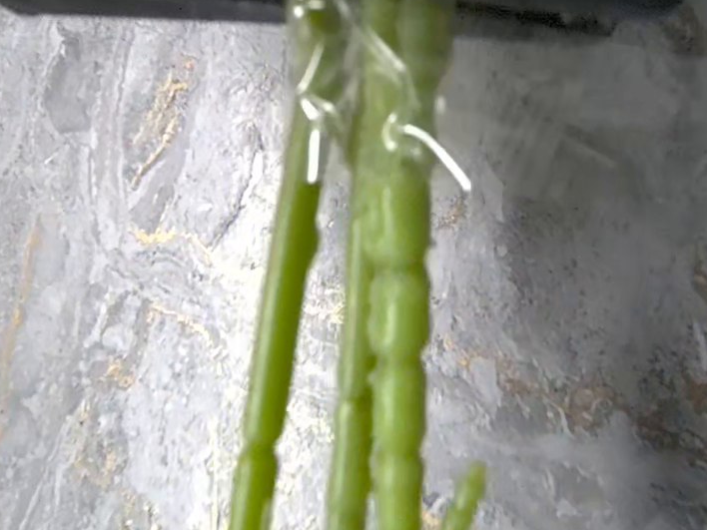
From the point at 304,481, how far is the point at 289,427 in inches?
0.52

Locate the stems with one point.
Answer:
(386, 340)

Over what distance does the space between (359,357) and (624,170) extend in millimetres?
100

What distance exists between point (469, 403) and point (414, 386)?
93mm

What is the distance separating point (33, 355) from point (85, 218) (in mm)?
42

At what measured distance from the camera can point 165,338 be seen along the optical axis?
0.198m

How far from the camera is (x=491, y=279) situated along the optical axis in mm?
161

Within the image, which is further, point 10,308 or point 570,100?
point 10,308

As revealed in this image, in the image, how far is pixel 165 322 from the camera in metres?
0.198

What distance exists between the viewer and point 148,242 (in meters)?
0.203

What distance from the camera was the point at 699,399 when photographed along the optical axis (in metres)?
0.140

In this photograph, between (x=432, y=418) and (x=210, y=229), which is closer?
(x=432, y=418)

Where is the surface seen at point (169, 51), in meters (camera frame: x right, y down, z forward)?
(-0.054, -0.060, 0.205)

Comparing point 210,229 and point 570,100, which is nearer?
point 570,100

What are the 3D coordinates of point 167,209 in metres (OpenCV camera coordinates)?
(-0.053, -0.016, 0.201)

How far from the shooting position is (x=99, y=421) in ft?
0.674

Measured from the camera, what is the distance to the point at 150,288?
202mm

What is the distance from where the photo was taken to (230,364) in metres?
0.189
